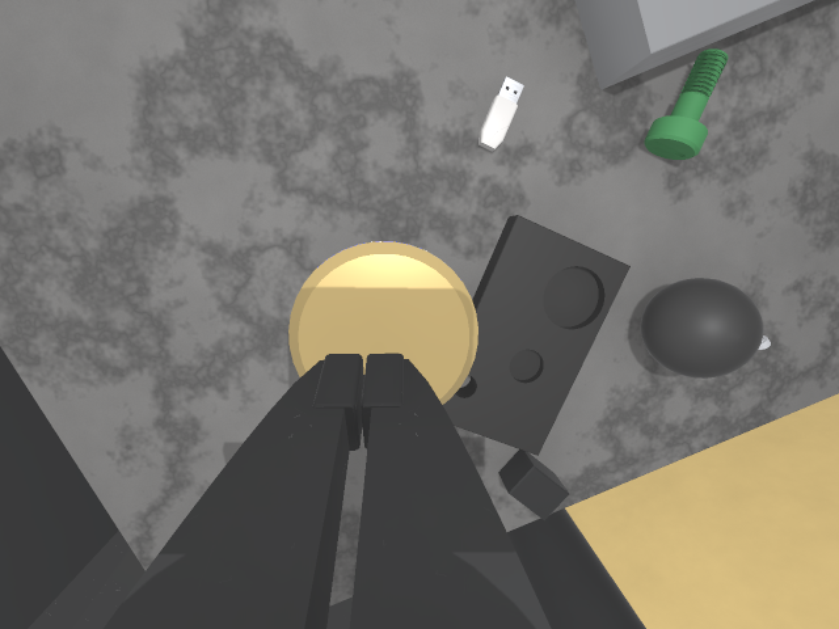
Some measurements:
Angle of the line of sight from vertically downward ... 11°
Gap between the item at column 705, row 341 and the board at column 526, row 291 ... 21 mm
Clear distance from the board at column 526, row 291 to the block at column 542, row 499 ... 4 mm
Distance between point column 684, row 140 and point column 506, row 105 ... 102 mm
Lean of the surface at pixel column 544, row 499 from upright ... 90°
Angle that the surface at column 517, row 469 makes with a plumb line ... 0°
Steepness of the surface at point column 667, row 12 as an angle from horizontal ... 0°
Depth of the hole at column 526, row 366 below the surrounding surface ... 6 mm
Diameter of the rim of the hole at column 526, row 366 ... 22 mm
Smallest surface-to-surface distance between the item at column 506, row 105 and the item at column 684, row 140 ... 80 mm
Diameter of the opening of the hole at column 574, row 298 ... 40 mm
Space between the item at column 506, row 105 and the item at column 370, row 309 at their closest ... 75 mm
